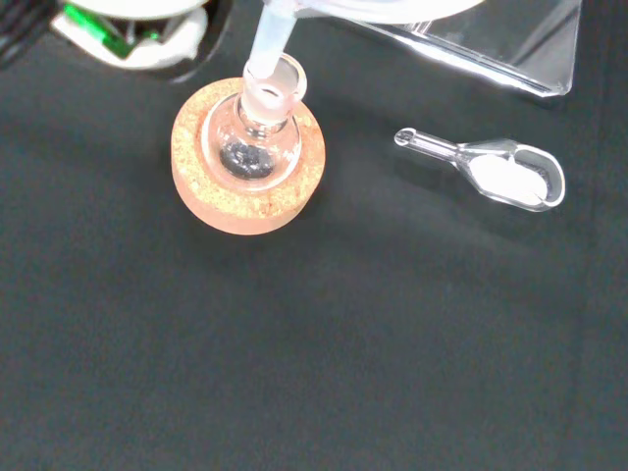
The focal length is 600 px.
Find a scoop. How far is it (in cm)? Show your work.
Pixel: (515, 174)
Edge pixels: (394, 137), (564, 189)
Size in pixels = sqrt((564 - 394)^2 + (189 - 137)^2) = 178 px
Physical size: about 10.8 cm
Distance = focal length * physical size / size in pixels = 600 * 10.8 / 178 = 36.4 cm
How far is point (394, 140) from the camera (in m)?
0.360
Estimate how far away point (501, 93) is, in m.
0.390
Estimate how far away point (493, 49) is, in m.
0.398
